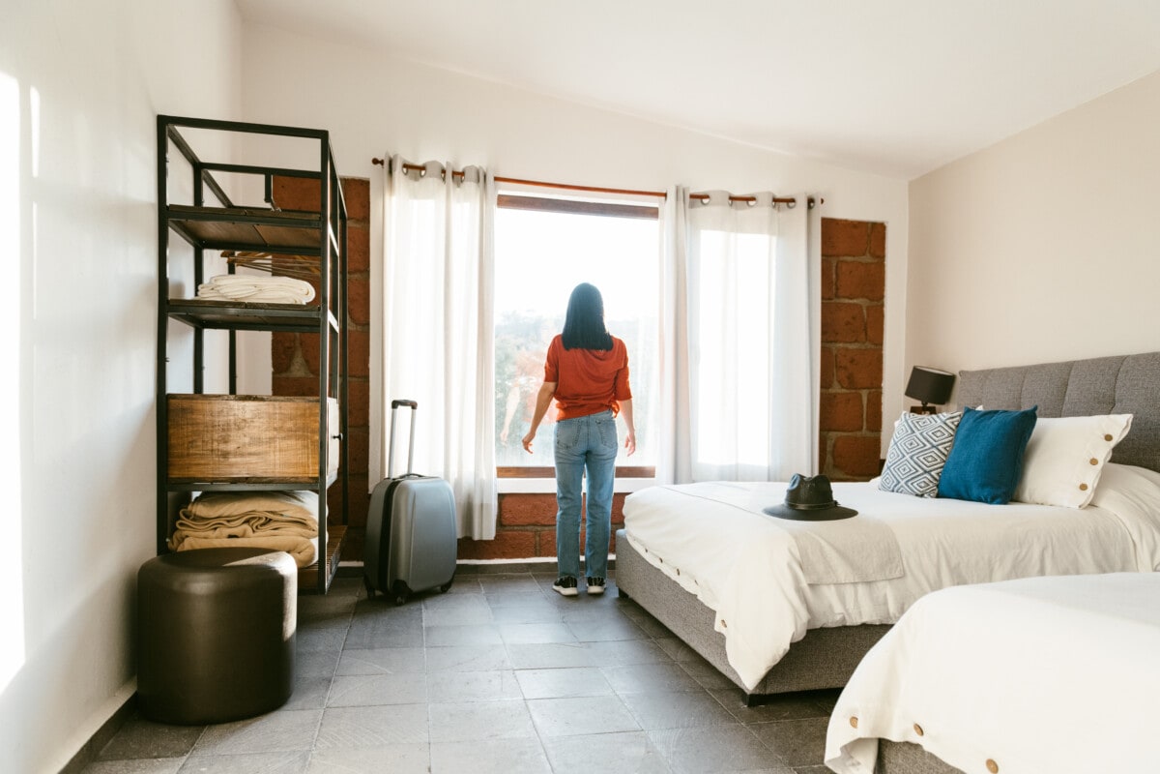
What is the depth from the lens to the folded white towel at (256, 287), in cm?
259.0
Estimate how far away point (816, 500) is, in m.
2.600
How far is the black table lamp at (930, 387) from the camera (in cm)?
435.5
